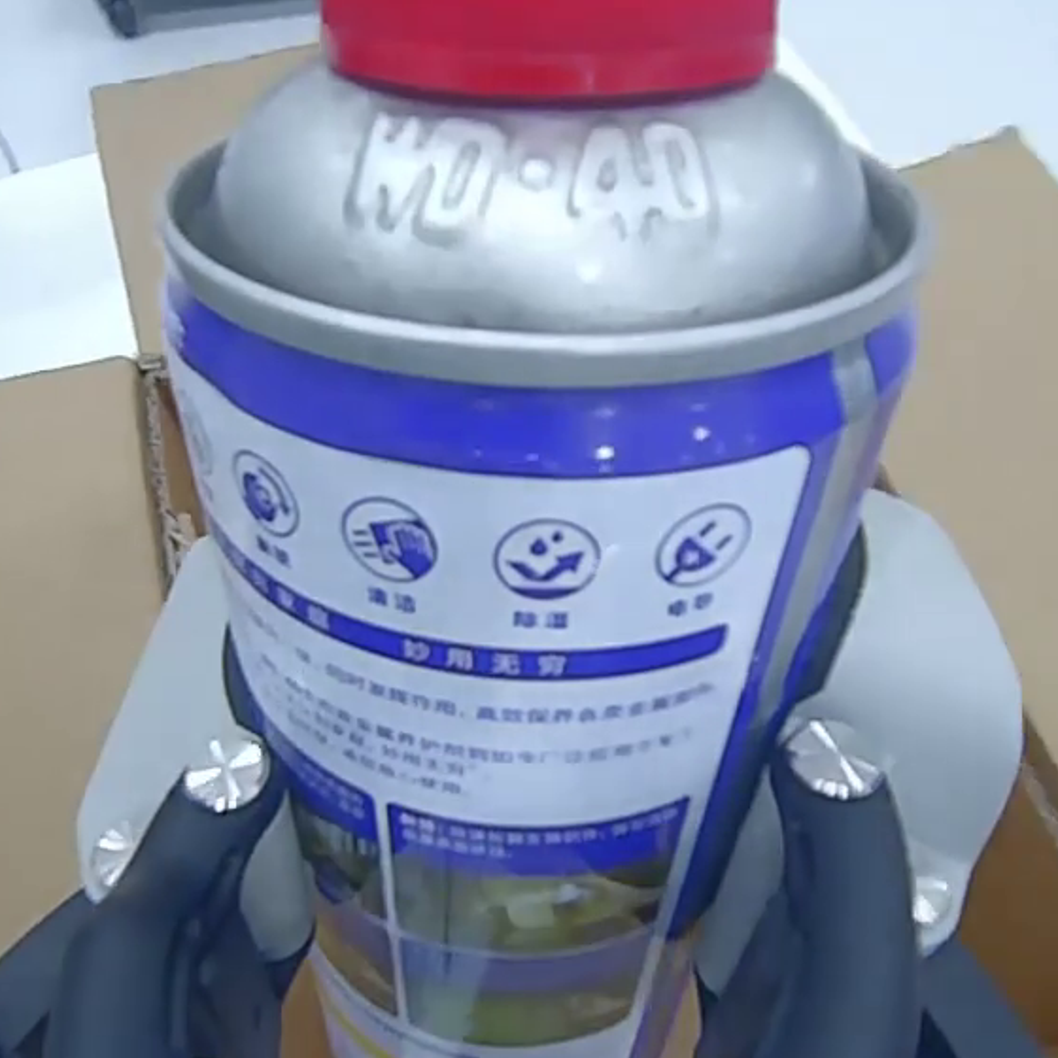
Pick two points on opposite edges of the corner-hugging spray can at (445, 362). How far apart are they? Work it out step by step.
Real size ≈ 5.5 cm
Edges: (174, 362), (909, 362)
Apparent size = 909 − 174 = 735 px
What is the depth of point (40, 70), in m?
1.52
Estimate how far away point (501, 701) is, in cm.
7.2
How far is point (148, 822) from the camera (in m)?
0.09
